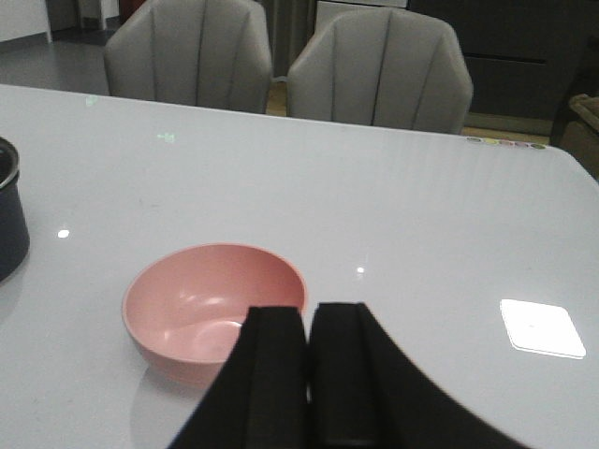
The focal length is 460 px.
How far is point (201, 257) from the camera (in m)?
0.396
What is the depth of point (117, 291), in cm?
42.8
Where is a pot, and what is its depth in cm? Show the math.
Location: (13, 228)
Edge pixels: (14, 149), (14, 269)
Apparent size = 269 − 149 = 120 px
Actual size ≈ 11.6 cm
Depth = focal length × actual size / apparent size = 460 × 11.6 / 120 = 44.5 cm
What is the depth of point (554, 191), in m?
0.676
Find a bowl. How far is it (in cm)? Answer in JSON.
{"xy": [185, 304], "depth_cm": 39.3}
